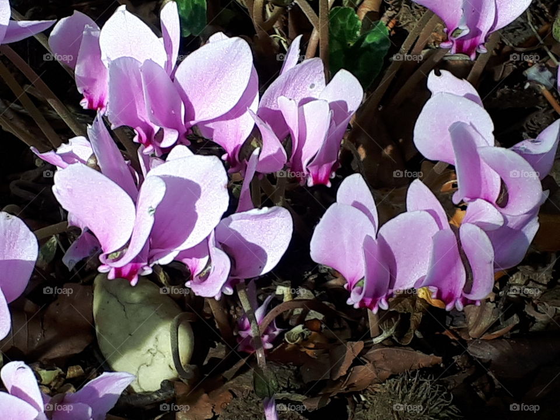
depth of the upswept petal near <188, 203> (cm) = 17.3
deeper object, the spot at <542, 264> vs the spot at <186, 71> = spot at <542, 264>
d(the upswept petal near <188, 203>, the spot at <303, 237>) (cm) = 8.4
